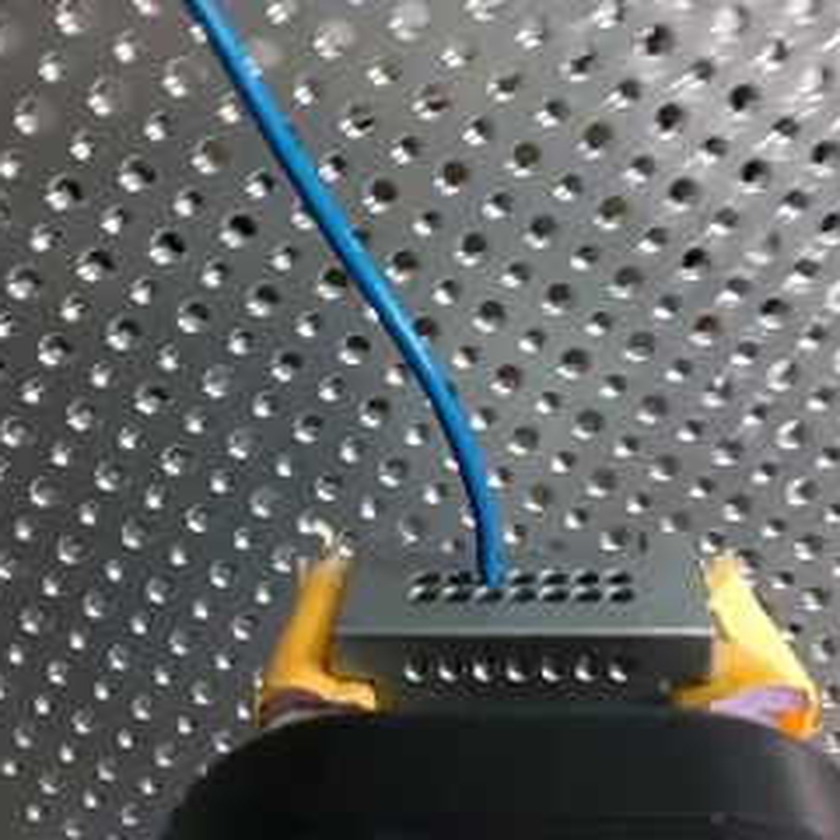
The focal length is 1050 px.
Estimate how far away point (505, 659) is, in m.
0.113
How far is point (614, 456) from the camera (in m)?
0.322
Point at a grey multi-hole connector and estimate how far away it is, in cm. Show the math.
Position in the image: (589, 631)
Endpoints: (332, 636), (710, 617)
Span in the image = √((710 − 332)² + (636 − 617)²) = 378 px
Real span ≈ 4.1 cm
Distance from the camera = focal length × real span ÷ span in the image = 1050 × 4.1 ÷ 378 = 11.4 cm
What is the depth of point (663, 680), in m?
0.114
